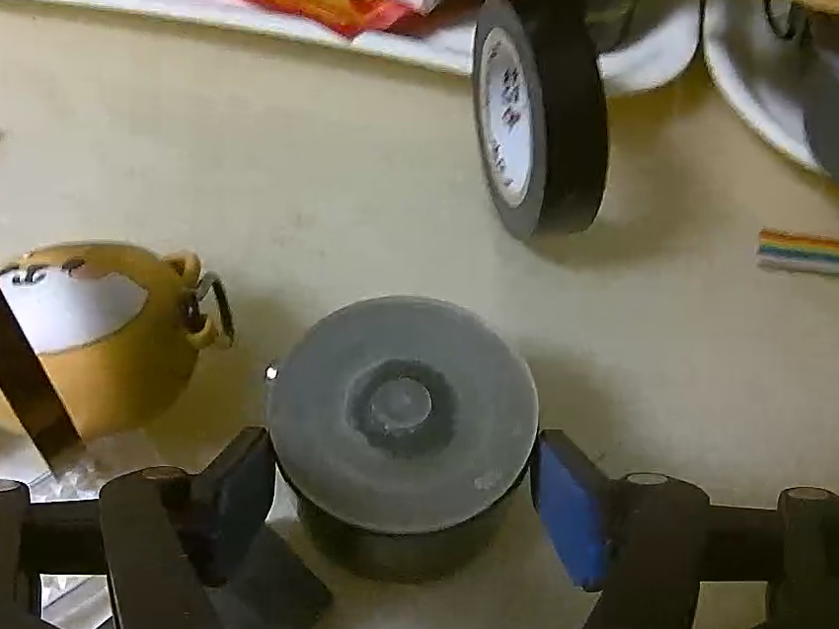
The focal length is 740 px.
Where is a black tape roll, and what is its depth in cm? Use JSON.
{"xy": [537, 120], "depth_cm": 18.4}
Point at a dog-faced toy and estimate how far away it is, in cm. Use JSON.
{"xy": [78, 332], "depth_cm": 15.5}
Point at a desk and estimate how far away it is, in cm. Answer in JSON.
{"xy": [265, 174], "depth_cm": 24.7}
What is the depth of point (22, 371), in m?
0.128
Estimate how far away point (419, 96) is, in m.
0.270
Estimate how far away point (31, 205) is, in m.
0.238
